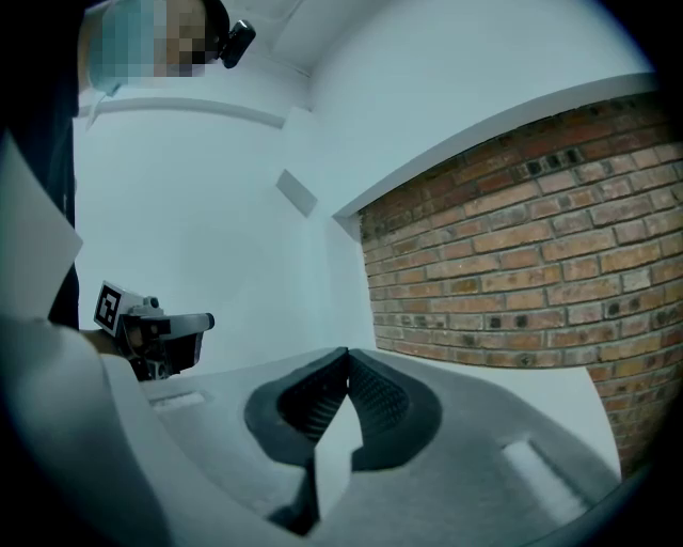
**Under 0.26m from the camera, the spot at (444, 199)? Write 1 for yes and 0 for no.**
0

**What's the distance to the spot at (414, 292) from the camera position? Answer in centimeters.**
59.7cm

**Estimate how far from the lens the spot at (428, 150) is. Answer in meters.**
0.373m

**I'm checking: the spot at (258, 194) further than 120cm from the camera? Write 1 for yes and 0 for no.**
0

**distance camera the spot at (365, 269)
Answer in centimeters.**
80.3cm

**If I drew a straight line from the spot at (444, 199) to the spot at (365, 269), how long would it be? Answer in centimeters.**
46.8cm

